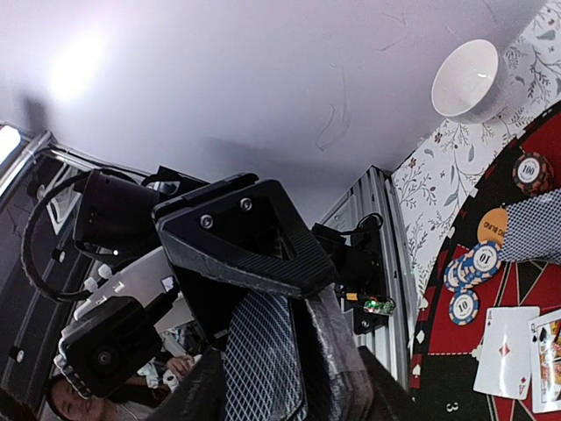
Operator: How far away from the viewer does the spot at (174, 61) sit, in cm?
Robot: 44.7 cm
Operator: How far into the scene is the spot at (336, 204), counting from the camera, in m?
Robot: 0.673 m
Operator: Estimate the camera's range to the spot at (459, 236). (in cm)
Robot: 31.2 cm
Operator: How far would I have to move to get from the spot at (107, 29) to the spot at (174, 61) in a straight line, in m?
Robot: 0.145 m
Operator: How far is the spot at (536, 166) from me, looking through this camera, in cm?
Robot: 21.1 cm
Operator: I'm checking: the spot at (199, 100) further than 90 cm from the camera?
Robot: no
